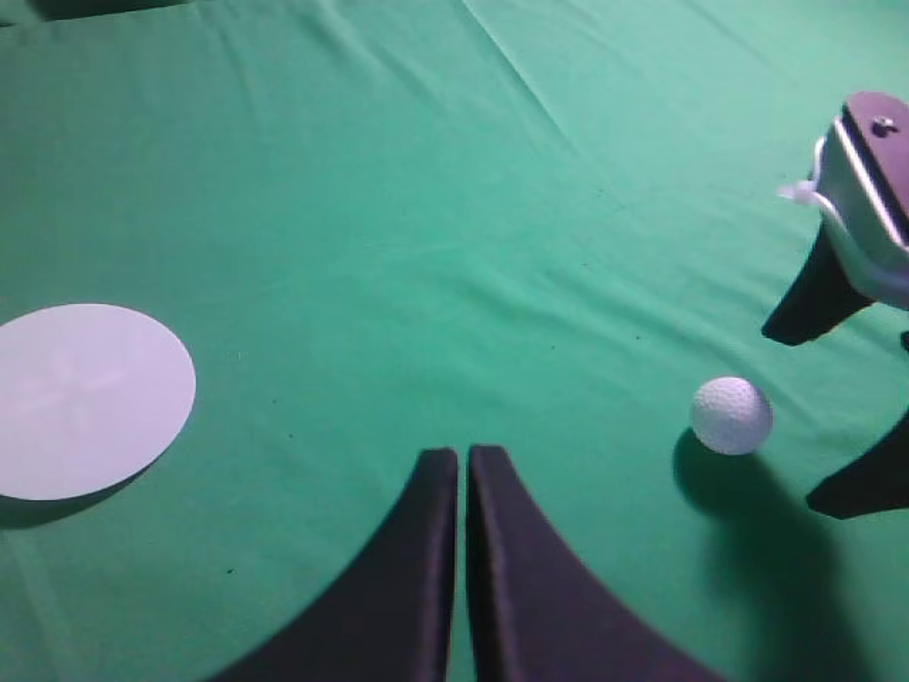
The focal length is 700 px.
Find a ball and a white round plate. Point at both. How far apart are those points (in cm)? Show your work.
Ball: at (732, 414), depth ~ 34.2 cm
White round plate: at (84, 397), depth ~ 36.4 cm
Difference in the image plane ~ 32.6 cm
Depth difference = 36.4 - 34.2 = 2.2 cm
Straight-line distance = sqrt(difference in the image plane**2 + depth difference**2) = sqrt(32.6**2 + 2.2**2) = 32.7 cm
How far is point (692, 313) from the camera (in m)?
0.44
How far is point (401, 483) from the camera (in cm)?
35.1
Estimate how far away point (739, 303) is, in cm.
44.3
